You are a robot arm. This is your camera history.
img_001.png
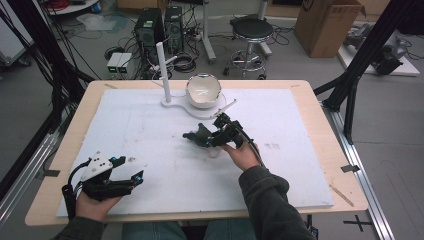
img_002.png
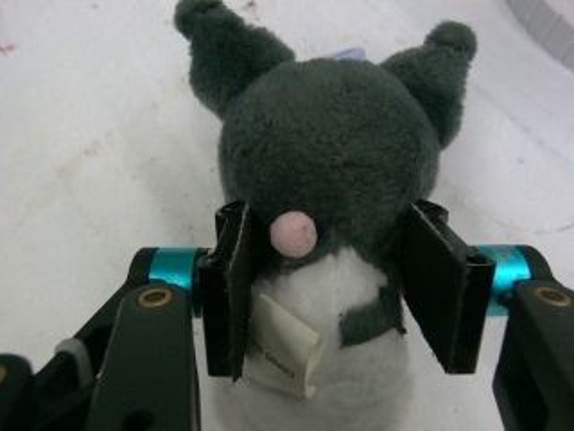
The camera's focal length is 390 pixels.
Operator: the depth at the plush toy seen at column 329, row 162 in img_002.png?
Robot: ~0.086 meters.
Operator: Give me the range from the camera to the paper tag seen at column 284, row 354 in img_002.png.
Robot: ~0.083 meters.
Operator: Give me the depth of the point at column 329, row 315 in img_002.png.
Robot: ~0.086 meters.
